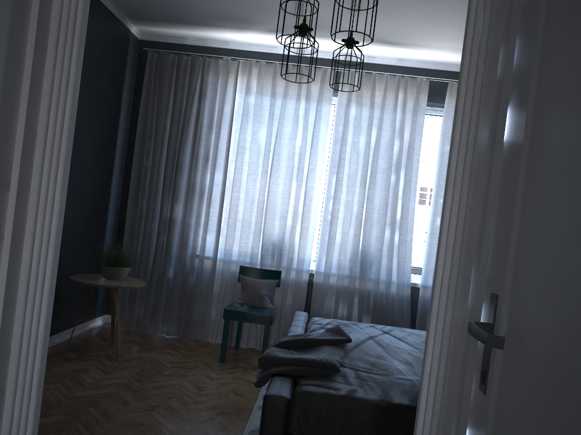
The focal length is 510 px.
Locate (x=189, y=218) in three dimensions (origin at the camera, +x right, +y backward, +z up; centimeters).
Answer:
(-99, -498, -1)

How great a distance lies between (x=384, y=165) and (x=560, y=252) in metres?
4.07

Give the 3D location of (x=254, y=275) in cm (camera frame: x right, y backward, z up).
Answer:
(-34, -480, -56)

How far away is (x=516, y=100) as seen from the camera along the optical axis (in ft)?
3.56

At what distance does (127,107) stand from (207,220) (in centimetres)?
144

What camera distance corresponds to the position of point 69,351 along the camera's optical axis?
13.4 feet

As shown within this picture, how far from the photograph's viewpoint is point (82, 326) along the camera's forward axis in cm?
472

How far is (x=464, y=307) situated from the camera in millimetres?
1184

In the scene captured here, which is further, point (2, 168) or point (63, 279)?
point (63, 279)

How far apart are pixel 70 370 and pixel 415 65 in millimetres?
4096

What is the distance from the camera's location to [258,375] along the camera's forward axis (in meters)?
2.37

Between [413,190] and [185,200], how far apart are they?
7.21 ft

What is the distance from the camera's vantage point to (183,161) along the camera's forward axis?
16.4 feet

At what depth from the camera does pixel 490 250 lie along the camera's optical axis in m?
1.13

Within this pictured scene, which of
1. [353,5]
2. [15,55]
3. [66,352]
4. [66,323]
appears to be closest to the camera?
[15,55]

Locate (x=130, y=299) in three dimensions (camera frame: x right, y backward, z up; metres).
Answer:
(-1.59, -5.02, -0.82)

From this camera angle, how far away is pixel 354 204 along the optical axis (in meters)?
4.84

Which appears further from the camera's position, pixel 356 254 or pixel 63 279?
pixel 356 254

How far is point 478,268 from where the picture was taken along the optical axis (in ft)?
3.75

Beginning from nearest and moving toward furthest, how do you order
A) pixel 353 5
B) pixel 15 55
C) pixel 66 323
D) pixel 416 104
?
1. pixel 15 55
2. pixel 353 5
3. pixel 66 323
4. pixel 416 104

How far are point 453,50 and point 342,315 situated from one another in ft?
8.72

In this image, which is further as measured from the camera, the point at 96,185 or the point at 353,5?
the point at 96,185

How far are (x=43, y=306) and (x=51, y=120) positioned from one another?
48 centimetres
